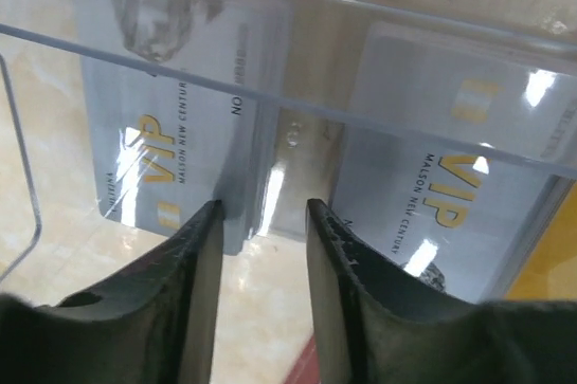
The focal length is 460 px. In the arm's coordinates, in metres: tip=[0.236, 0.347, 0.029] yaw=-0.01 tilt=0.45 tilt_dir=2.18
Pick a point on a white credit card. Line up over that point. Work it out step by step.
White credit card: pixel (182, 136)
Going straight down, the gripper lands at: (277, 184)
Error right in the picture ≈ -0.023 m
Error up in the picture ≈ 0.026 m
Picture right, in the arm's axes = (cos(yaw), sin(yaw)) = (cos(-0.01), sin(-0.01)) = (1.000, -0.010)
Picture up, in the arm's axes = (-sin(yaw), cos(yaw)) = (0.010, 1.000)
Move = error right * picture right + error up * picture up = -0.023 * (1.000, -0.010) + 0.026 * (0.010, 1.000) = (-0.023, 0.026) m
Target = tip + move = (0.236, 0.347) + (-0.023, 0.026) = (0.213, 0.373) m
Length of the move = sqrt((-0.023)^2 + 0.026^2) = 0.035 m
Lined up already (within 0.02 m)? 0.035 >= 0.02, so no
